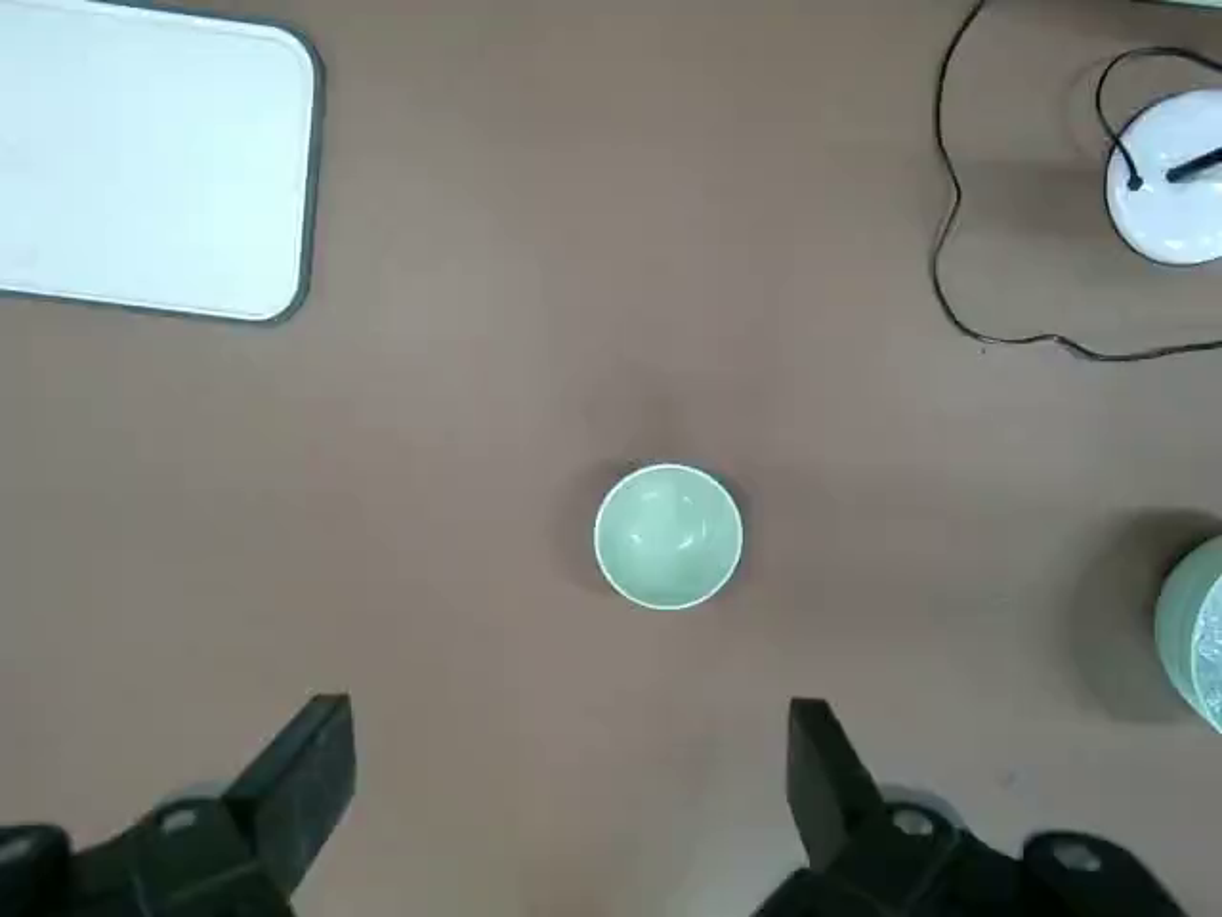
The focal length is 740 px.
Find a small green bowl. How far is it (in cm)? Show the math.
Pixel: (665, 537)
Edges: (594, 537), (743, 537)
Size in the image = 743 − 594 = 149 px
True size ≈ 12.3 cm
Depth = focal length × true size ÷ size in the image = 740 × 12.3 ÷ 149 = 61.1 cm
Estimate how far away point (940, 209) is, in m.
0.626
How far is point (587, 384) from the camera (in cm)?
64.3
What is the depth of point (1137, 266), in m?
0.631
